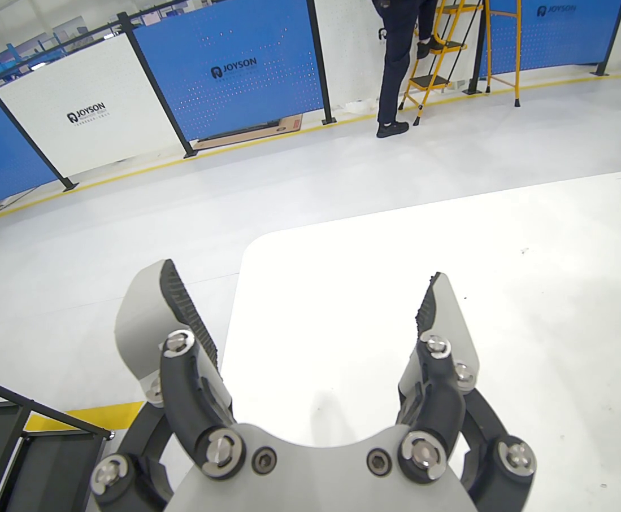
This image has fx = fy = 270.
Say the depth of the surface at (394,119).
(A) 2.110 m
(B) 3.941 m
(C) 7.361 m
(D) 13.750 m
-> A
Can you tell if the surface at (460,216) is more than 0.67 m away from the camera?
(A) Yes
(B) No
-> B
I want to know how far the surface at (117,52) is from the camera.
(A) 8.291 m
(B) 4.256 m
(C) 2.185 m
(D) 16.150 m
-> C
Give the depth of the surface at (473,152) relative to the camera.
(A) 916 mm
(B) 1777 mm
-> B
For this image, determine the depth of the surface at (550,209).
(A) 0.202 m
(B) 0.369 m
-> B
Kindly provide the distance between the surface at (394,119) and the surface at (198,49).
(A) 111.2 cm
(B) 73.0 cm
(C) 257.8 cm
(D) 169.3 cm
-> D
